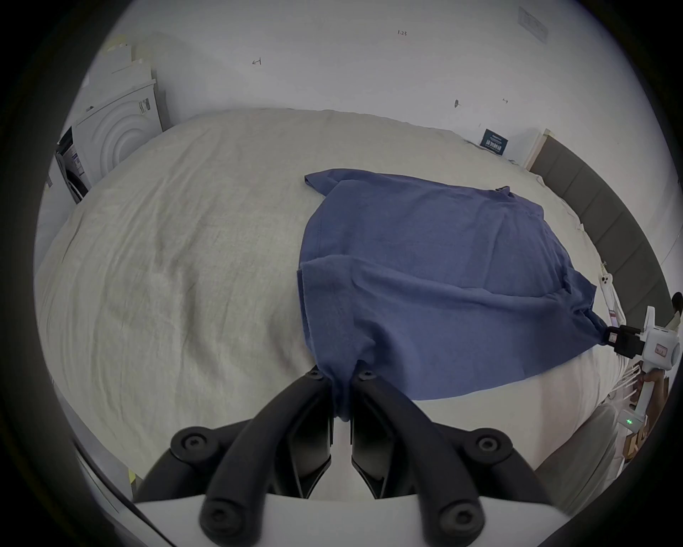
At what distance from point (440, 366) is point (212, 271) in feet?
0.800

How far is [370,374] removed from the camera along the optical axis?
0.292 ft

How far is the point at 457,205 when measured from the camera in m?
0.308

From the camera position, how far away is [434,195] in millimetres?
310

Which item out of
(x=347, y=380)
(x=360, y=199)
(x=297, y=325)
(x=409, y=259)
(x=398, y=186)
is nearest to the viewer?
(x=347, y=380)

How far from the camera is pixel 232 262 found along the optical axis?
0.647 feet

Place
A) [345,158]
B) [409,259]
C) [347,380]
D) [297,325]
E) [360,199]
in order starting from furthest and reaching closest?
[345,158] → [360,199] → [409,259] → [297,325] → [347,380]

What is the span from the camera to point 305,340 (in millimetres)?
164

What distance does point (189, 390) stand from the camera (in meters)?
0.120

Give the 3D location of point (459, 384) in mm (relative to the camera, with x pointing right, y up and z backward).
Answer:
(107, -101, -147)

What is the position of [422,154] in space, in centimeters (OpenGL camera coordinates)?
(21.0, 31.1, -43.9)

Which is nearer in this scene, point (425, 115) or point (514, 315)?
point (514, 315)

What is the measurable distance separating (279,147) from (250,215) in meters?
0.235

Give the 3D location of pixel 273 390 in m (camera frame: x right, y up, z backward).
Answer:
(-0.054, -0.092, -0.137)

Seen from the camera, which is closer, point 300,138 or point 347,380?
point 347,380

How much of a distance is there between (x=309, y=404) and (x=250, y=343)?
4.31 inches

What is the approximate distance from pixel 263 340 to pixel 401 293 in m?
0.131

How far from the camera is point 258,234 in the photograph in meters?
0.222

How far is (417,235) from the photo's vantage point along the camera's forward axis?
248 millimetres

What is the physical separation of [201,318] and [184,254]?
92 millimetres

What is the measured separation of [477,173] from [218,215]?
2.066 ft

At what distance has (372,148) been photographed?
40.7cm

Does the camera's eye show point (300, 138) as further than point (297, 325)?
Yes
